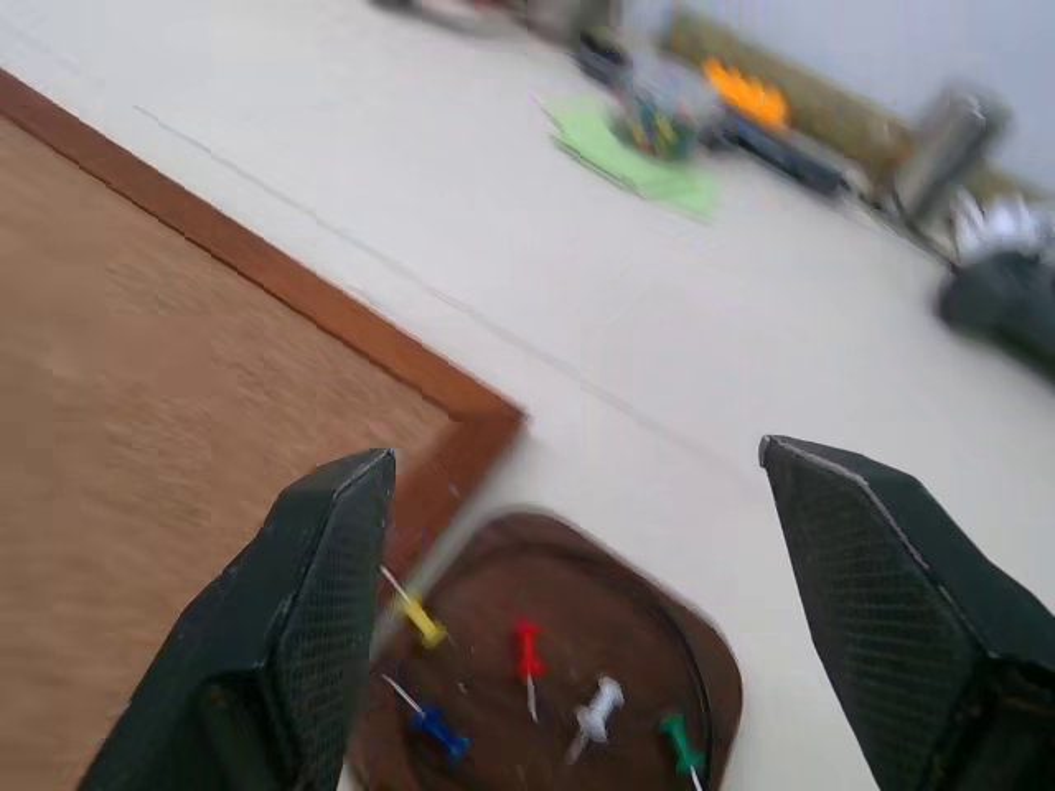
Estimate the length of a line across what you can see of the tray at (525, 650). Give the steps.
Real span: about 9.3 cm
Edges: (379, 650), (731, 650)
Apparent span = 731 - 379 = 352 px
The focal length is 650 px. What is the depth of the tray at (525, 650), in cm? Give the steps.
Distance from the camera = focal length * real span / apparent span = 650 * 9.3 / 352 = 17.2 cm
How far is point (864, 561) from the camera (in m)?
0.07
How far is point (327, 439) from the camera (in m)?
0.18
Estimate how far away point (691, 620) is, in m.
0.18
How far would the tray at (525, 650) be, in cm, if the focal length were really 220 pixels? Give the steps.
Distance from the camera = focal length * real span / apparent span = 220 * 9.3 / 352 = 5.8 cm
